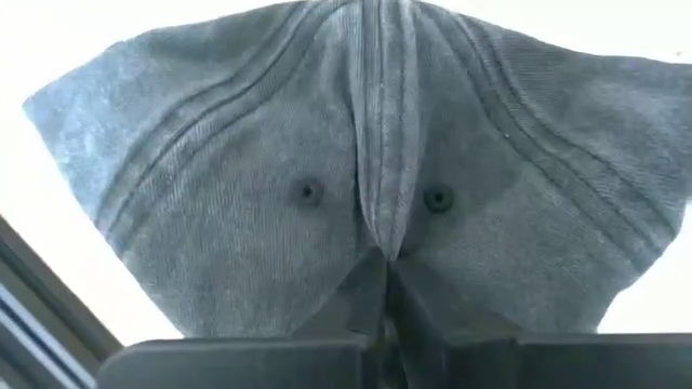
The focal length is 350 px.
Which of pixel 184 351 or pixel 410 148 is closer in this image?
pixel 184 351

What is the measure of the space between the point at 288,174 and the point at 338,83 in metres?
0.031

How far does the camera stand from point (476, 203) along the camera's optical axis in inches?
4.10

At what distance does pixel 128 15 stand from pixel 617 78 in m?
0.164

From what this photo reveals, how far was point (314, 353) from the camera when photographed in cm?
3.5

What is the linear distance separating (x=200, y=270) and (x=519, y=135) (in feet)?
0.341

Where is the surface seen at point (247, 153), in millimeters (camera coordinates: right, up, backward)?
(-31, 13, -105)

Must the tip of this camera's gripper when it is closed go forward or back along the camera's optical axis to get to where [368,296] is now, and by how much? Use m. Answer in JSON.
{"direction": "back", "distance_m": 0.037}

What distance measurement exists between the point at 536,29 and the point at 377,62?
4.9 cm

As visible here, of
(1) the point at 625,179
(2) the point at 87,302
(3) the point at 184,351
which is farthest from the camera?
(2) the point at 87,302

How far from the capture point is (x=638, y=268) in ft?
0.326

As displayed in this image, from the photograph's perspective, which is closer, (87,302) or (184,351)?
(184,351)

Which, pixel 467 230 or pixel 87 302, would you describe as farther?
pixel 87 302

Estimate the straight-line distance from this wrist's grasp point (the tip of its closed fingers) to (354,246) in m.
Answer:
0.010

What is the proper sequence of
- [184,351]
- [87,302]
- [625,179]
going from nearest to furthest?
1. [184,351]
2. [625,179]
3. [87,302]

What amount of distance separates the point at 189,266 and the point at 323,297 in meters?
0.042

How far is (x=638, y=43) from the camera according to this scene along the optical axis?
9.9 centimetres

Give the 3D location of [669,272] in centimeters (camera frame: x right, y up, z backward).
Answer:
(10.9, -2.5, -11.8)

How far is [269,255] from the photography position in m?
0.107

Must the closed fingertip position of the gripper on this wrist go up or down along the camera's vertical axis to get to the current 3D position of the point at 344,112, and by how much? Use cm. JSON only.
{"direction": "up", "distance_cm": 4.4}

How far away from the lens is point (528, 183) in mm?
102

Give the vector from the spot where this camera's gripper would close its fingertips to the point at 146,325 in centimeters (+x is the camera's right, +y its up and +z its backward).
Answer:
(-10.9, -4.4, -6.0)

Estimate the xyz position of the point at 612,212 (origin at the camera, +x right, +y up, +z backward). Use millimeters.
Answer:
(74, -4, -97)

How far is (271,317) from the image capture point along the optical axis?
108mm

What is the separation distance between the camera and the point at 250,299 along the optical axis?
0.353ft

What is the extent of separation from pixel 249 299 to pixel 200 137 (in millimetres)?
51

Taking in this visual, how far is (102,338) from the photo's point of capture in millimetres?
173
